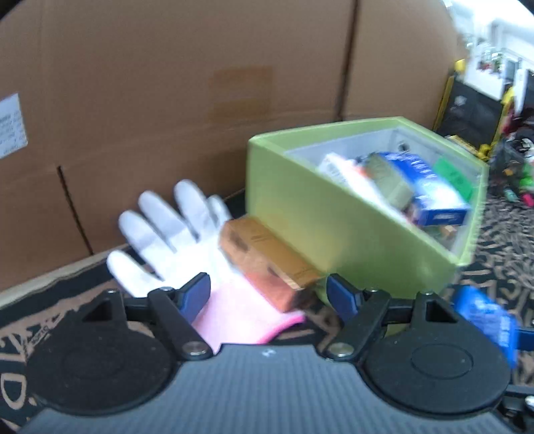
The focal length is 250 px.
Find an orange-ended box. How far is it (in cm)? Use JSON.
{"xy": [282, 276], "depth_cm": 16.1}
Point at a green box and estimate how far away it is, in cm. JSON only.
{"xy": [336, 229], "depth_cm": 15.5}
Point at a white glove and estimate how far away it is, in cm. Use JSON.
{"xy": [236, 315], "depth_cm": 15.7}
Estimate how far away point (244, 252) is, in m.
0.183
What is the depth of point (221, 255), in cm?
20.5
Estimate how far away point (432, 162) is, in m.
0.305
